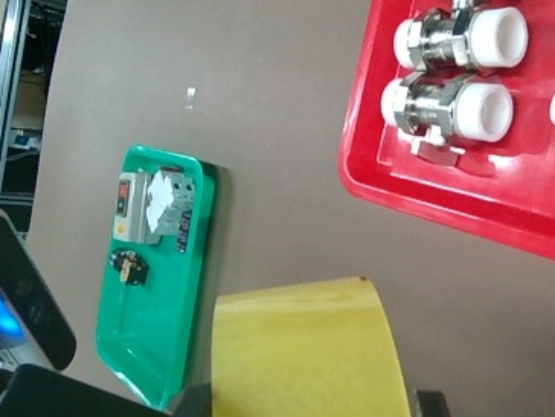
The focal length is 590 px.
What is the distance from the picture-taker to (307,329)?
0.518 ft

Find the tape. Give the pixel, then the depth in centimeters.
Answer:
[311, 400], 14.6 centimeters

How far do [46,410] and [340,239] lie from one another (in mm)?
387

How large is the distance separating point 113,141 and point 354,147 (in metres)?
0.65

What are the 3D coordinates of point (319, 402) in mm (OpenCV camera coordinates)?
(11, 48, 145)

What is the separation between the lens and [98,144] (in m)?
1.12

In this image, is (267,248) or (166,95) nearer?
(267,248)

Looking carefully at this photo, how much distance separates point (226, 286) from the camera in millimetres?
720

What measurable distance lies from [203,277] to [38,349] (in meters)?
0.52

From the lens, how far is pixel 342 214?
56.1 centimetres

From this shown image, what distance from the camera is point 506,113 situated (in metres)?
0.41

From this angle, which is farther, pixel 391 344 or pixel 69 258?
pixel 69 258

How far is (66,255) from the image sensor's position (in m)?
1.21

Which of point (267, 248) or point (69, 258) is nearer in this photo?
point (267, 248)

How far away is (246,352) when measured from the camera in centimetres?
15.6

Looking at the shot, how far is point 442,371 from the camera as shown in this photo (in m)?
0.45

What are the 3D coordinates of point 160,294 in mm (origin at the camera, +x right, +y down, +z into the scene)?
(-160, 119, 854)

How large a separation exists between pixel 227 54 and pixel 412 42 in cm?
37.0
